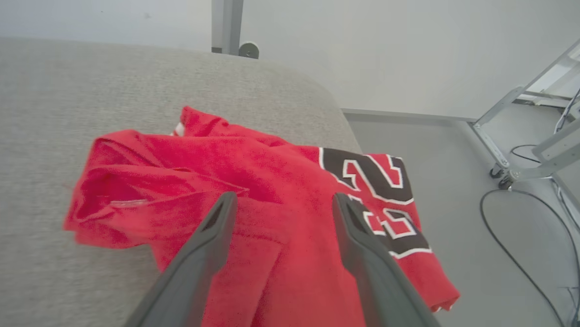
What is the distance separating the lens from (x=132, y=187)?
141mm

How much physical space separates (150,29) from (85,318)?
16.99 inches

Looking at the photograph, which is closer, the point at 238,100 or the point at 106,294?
the point at 106,294

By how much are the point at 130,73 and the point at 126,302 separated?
218 millimetres

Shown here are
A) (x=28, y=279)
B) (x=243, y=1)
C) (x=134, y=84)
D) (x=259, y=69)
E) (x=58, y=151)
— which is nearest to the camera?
(x=28, y=279)

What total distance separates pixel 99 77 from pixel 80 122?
0.219 feet

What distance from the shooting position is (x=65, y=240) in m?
0.137

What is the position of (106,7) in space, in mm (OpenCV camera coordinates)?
(-284, -241, 345)

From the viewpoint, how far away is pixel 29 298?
0.383 feet

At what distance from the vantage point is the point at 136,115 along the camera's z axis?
0.686 feet

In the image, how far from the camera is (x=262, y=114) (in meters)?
0.265

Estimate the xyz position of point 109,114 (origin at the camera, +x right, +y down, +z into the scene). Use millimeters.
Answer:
(-157, -42, 200)

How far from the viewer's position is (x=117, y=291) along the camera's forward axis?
13.3 centimetres

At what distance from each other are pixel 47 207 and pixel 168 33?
372mm

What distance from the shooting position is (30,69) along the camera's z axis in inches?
8.09

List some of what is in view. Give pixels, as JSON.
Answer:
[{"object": "garment", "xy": [271, 178]}, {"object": "floor", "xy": [457, 178]}]

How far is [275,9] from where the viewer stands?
1.574ft

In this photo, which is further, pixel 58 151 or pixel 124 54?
pixel 124 54
